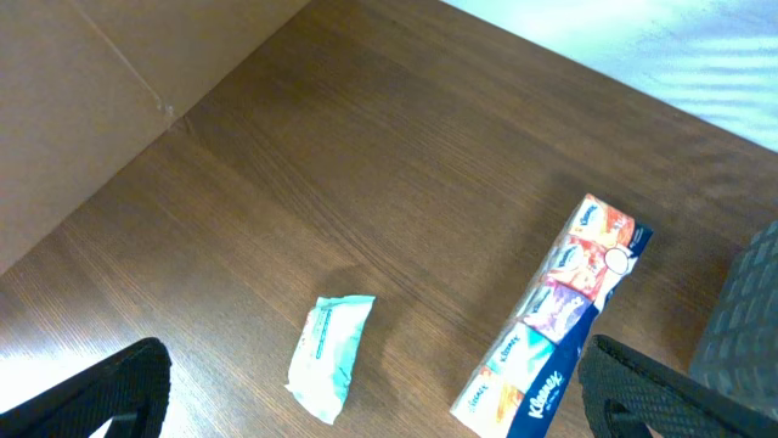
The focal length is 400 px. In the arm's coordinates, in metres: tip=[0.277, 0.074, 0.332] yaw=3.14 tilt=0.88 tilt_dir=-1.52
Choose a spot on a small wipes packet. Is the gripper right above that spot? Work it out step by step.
Small wipes packet: pixel (325, 353)
Going straight down, the gripper lands at: (408, 390)
Offset right in the image: about -0.081 m
Offset up in the image: about 0.033 m
Image right, in the arm's axes = (cos(yaw), sin(yaw)) = (cos(3.14), sin(3.14)) = (-1.000, 0.002)
Image up, in the arm's axes = (-sin(yaw), cos(yaw)) = (-0.002, -1.000)
Move = offset right * image right + offset up * image up = -0.081 * (-1.000, 0.002) + 0.033 * (-0.002, -1.000) = (0.081, -0.033) m
Goal = tip + move = (0.277, 0.074) + (0.081, -0.033) = (0.358, 0.041) m
Distance to move = sqrt(0.081^2 + (-0.033)^2) = 0.087 m
Lined up (within 0.02 m)? 0.087 >= 0.02, so no
